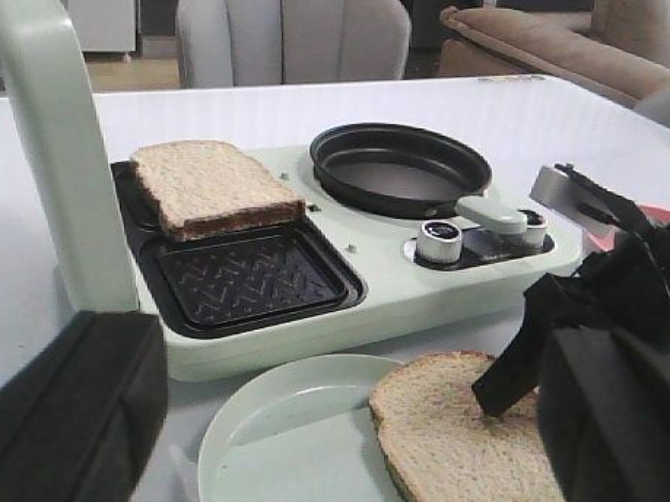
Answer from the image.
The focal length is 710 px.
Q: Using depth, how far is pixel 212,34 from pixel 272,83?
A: The straight-line distance between pixel 212,34 and pixel 272,83 is 0.19 m.
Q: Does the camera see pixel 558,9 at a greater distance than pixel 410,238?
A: yep
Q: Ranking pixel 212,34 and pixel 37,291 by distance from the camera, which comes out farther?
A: Ranking pixel 212,34 and pixel 37,291 by depth, the farther comes out as pixel 212,34.
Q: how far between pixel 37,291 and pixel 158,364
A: Measured point to point, pixel 37,291 and pixel 158,364 are 0.48 m apart.
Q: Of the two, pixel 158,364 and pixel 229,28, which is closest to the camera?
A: Looking at pixel 158,364 and pixel 229,28, what sits nearer the lens is pixel 158,364.
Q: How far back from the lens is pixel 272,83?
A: Pixel 272,83 is at a depth of 1.48 m.
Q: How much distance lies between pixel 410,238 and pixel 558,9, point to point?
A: The distance from pixel 410,238 to pixel 558,9 is 1.94 m.
